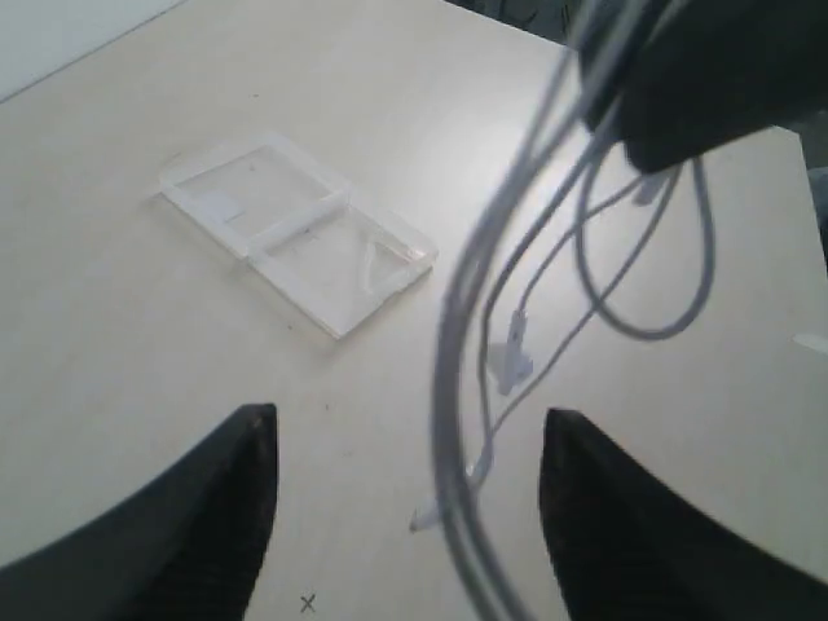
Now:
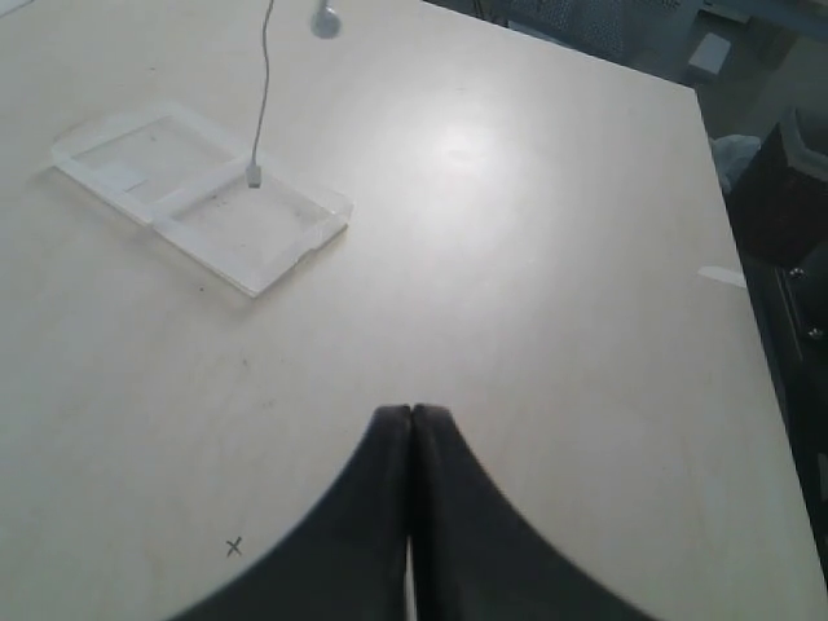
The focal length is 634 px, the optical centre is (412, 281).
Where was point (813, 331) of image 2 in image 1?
out of view
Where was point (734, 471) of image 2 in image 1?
[821, 569]
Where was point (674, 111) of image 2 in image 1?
[777, 159]
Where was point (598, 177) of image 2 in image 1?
[691, 229]
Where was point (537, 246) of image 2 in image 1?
[624, 302]
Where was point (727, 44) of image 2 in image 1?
out of view
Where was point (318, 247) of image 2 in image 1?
[403, 290]
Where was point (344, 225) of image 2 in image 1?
[429, 267]
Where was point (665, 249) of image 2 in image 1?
[760, 313]
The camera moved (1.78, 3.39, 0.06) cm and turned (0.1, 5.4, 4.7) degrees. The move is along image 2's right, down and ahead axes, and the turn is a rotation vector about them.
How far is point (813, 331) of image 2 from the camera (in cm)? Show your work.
In image 1: out of view, so can't triangulate
Depth ~ 46.8 cm
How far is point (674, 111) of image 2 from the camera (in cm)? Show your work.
In image 1: (777, 159)
Lens distortion: small
Corrected for the turn = (777, 159) rotated by (-0.1, -5.4, -4.7) degrees = (691, 140)
Parallax in y = 140 - 111 = 29 px
Pixels from centre = 140 - 281 = -141 px
Depth = (focal length * move down - pixels from centre * move ahead) / parallax = (634 * 3.39 - (-141) * 0.06) / 29 = (2149.26 - (-8.46)) / 29 = 2157.72 / 29 = 74.4 cm
